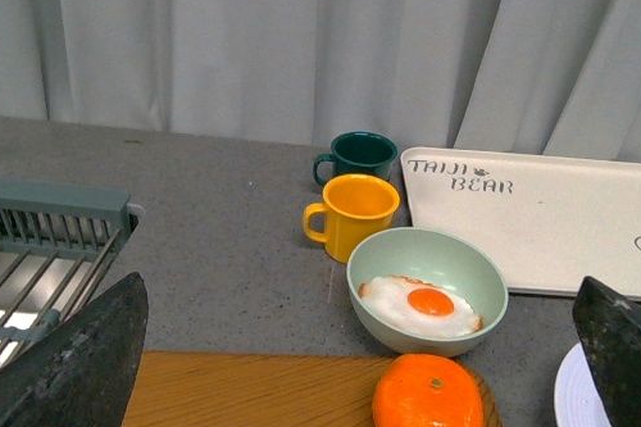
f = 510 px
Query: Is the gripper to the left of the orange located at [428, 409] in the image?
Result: Yes
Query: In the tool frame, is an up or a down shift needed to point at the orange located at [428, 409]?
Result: It's down in the gripper's frame.
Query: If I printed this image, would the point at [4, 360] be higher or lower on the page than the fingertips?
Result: The point at [4, 360] is lower in the image.
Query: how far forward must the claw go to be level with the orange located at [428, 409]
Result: The orange located at [428, 409]: 0.129 metres.
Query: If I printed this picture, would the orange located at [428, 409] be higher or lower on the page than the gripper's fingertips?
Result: In the picture, the orange located at [428, 409] appears lower than the gripper's fingertips.
